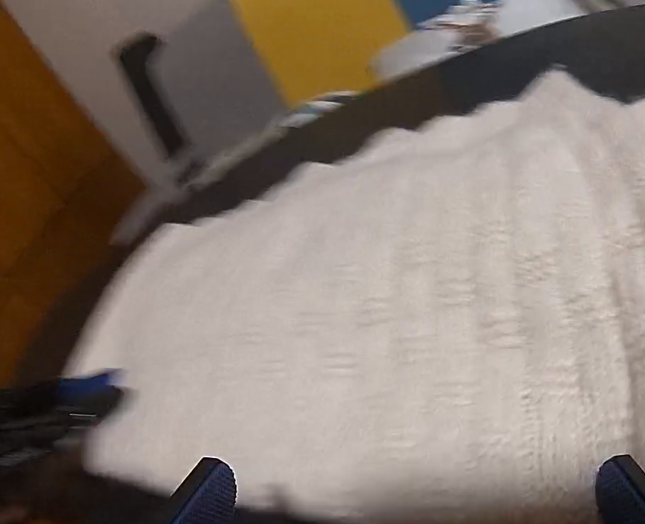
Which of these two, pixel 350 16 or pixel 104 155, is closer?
pixel 350 16

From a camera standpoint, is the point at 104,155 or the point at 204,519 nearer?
the point at 204,519

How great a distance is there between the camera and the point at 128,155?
1771 mm

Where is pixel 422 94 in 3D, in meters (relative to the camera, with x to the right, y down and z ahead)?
(0.092, -0.171, 0.410)

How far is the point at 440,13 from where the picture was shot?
911 mm

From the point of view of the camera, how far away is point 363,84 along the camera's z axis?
1077 mm

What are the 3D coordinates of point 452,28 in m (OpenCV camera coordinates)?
(0.238, -0.499, 0.790)

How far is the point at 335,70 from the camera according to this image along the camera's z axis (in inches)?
42.41

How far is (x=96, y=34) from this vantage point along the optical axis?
4.648 ft

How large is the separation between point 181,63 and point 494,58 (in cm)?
111.3

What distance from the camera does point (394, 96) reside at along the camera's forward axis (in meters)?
0.45

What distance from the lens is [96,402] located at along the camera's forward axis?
0.29 m

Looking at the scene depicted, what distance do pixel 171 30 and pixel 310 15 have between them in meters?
0.65

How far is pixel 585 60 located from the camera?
0.29m

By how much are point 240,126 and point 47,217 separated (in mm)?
840

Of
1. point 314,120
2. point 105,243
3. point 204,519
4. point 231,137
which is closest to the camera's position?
point 204,519

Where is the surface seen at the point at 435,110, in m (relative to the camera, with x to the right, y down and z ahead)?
(0.092, -0.135, 0.358)

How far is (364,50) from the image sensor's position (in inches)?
40.31

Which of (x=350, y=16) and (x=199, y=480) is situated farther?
(x=350, y=16)

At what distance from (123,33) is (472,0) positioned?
1.28m

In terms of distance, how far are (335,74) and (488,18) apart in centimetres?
44.3

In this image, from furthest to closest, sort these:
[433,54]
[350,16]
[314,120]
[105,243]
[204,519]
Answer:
[105,243] → [350,16] → [433,54] → [314,120] → [204,519]

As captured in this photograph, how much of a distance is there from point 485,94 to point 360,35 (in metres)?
0.81
